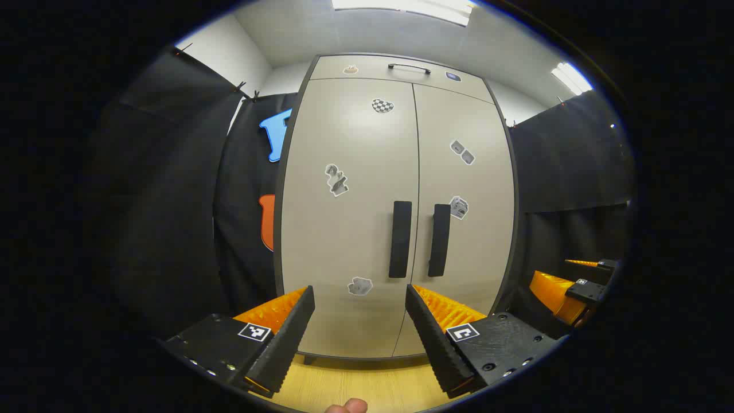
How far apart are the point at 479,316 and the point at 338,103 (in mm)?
409

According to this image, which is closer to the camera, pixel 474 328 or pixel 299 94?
pixel 474 328

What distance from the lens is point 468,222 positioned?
31.5cm

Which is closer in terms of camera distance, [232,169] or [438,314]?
[438,314]

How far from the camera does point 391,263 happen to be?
0.277m

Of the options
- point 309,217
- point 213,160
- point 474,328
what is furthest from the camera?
point 213,160

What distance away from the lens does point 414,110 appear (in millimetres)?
315

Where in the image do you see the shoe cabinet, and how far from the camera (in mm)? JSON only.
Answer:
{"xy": [395, 212], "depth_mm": 276}

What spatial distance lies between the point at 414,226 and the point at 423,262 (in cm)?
7.7

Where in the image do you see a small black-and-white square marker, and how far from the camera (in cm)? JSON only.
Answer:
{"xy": [254, 331], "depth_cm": 5.9}

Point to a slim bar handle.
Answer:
[409, 66]

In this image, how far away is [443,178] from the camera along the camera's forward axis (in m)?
0.313

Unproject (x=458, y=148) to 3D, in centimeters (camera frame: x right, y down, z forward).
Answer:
(18.6, -13.9, 31.6)

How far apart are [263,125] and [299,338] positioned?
98.0 cm

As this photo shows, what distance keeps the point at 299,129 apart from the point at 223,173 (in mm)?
610

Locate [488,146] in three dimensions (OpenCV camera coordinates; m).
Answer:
(0.265, -0.154, 0.308)

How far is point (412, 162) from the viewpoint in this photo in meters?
0.312

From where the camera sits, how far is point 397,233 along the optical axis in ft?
0.905

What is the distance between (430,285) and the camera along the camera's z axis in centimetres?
30.6

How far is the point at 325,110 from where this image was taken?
1.005 ft
